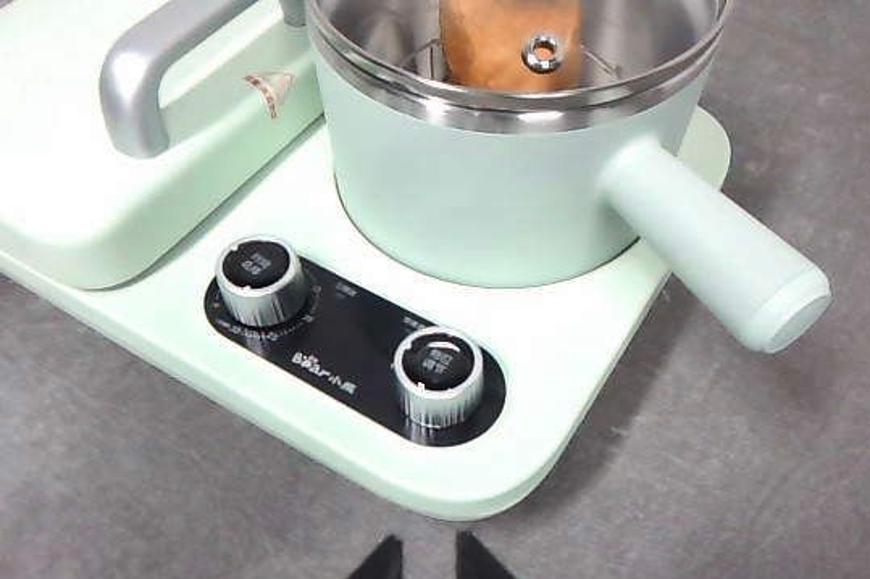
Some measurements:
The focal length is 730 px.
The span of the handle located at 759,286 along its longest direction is 8.6 centimetres.
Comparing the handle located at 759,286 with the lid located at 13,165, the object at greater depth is the lid.
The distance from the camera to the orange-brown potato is 28.0 centimetres.
